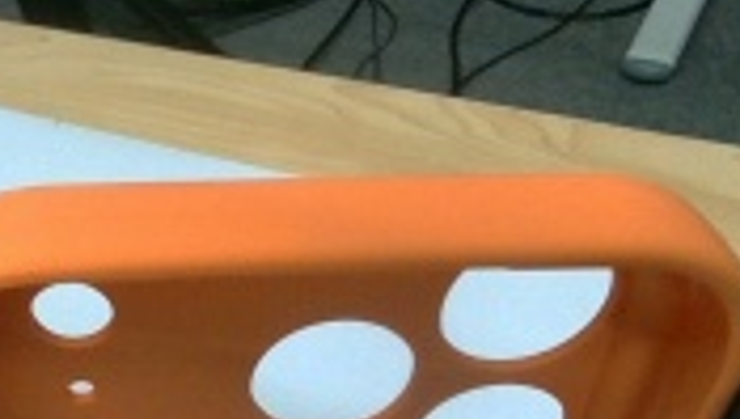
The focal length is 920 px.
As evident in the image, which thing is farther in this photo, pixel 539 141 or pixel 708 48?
pixel 708 48

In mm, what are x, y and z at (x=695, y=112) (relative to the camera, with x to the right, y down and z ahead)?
(445, -132, 1410)

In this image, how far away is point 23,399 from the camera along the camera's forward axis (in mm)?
80

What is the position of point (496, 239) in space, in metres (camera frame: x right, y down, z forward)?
(0.009, 0.002, 0.073)

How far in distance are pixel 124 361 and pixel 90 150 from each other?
1.289 feet

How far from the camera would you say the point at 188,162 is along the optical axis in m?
0.438

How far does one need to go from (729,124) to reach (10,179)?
1158mm

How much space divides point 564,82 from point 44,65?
41.74 inches

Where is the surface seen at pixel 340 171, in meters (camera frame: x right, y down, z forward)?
(-0.016, -0.018, 0.455)

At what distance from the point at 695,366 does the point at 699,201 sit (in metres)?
0.357

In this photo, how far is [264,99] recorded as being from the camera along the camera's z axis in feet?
1.640

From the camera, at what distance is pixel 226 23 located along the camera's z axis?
5.520ft

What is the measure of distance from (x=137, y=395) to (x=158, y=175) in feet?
1.184

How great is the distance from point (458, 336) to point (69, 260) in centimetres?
29.6

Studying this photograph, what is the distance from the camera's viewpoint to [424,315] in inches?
3.26

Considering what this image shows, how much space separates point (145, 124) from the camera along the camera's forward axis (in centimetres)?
49.4

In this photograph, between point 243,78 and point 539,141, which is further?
point 243,78

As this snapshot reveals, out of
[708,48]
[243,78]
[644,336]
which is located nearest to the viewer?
[644,336]

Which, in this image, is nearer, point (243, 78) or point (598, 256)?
point (598, 256)

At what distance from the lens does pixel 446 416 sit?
32.6 centimetres

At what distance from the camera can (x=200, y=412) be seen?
8.4 cm

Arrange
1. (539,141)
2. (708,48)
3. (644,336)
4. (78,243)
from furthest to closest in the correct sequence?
(708,48) > (539,141) > (644,336) > (78,243)

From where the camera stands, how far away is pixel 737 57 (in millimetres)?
1486
